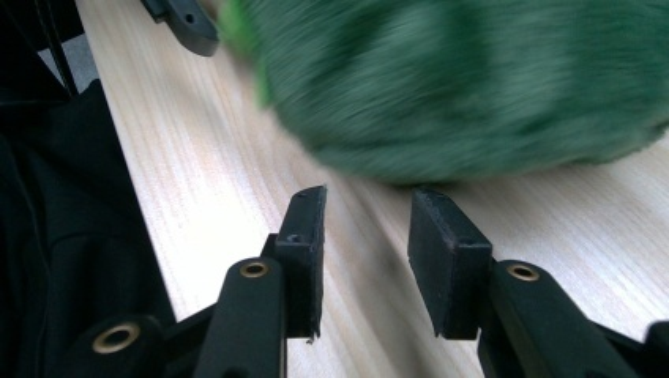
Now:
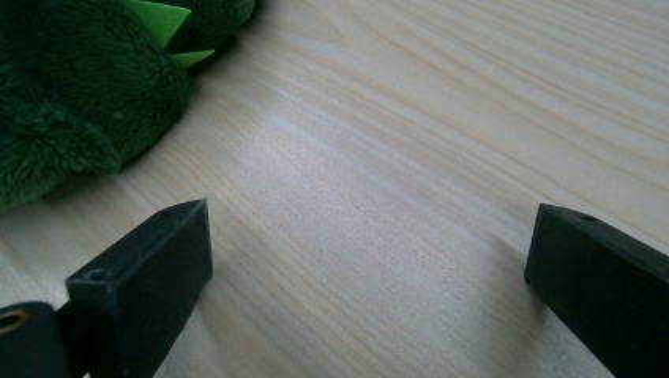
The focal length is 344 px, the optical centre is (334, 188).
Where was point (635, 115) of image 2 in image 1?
out of view
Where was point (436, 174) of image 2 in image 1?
out of view
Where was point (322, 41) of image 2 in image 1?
out of view
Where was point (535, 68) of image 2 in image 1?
out of view
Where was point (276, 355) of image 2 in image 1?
out of view
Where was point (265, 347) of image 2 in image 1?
out of view
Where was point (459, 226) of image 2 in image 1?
out of view
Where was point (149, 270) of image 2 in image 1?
on the gripper
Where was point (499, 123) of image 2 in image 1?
out of view
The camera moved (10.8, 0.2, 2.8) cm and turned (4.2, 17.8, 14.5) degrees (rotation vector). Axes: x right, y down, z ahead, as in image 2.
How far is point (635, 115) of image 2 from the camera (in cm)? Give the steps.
In image 1: out of view, so can't triangulate
Depth ~ 12.7 cm
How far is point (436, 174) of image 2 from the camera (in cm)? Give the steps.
In image 1: out of view, so can't triangulate
Depth ~ 11.6 cm
